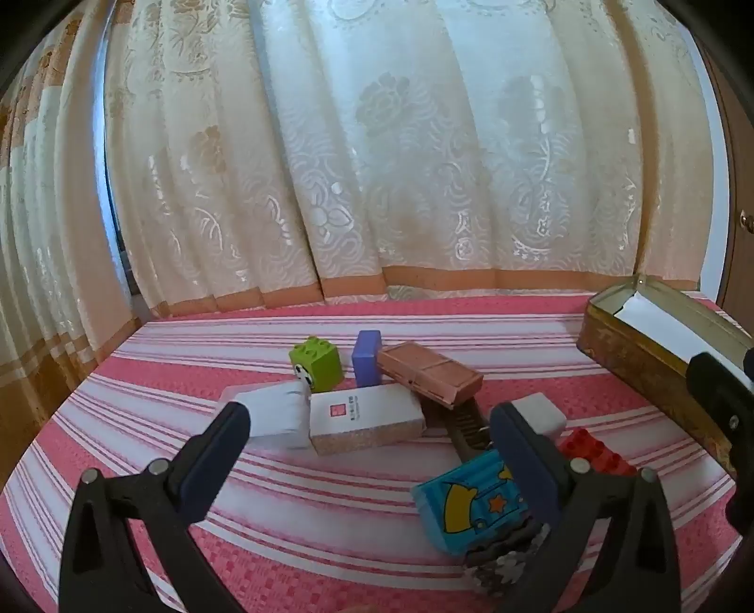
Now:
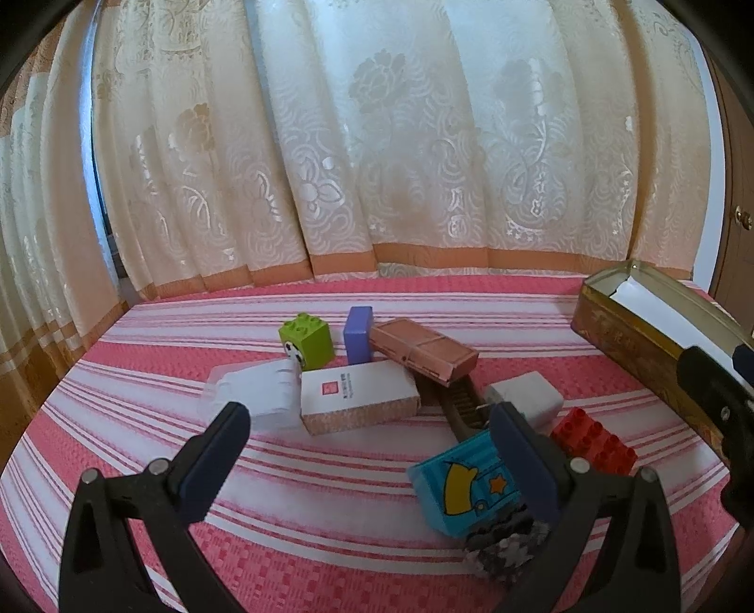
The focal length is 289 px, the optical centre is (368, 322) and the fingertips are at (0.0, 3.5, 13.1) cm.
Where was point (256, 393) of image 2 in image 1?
[266, 414]
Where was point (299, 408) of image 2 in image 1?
[308, 429]
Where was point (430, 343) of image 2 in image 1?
[435, 367]
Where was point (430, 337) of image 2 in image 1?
[436, 361]
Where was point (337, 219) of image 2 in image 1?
[347, 244]
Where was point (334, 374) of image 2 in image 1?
[342, 397]
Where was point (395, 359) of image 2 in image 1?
[402, 382]
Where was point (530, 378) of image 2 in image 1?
[535, 399]
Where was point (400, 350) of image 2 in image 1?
[407, 373]
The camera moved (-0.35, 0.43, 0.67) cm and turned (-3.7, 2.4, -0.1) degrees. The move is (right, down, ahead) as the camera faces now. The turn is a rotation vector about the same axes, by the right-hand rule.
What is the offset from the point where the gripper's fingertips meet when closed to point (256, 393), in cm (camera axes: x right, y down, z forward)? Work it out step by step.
Match in image 1: (266, 414)
Lens distortion: small
Without the rotation = (266, 414) rotated by (3.7, -2.4, 0.1) degrees = (254, 395)
Disparity in x = 254 - 256 = -2 px, too small to triangulate
Estimated depth ~ 19.3 cm
Right of the camera ~ -8.2 cm
Down from the camera ~ 5.1 cm
From the fingertips = (right, down, depth) - fingertips = (-8.2, 5.1, 19.3) - (0.0, 3.5, 13.1) = (-8.2, 1.6, 6.2) cm
Between the fingers? no
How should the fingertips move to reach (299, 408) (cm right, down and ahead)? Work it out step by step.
Match in image 1: (308, 429)
Lens distortion: small
Without the rotation = (308, 429) rotated by (3.7, -2.4, 0.1) degrees = (297, 409)
Disparity in x = 297 - 299 = -2 px, too small to triangulate
Estimated depth ~ 18.3 cm
Right of the camera ~ -4.6 cm
Down from the camera ~ 5.7 cm
From the fingertips = (right, down, depth) - fingertips = (-4.6, 5.7, 18.3) - (0.0, 3.5, 13.1) = (-4.6, 2.2, 5.2) cm
Between the fingers? no
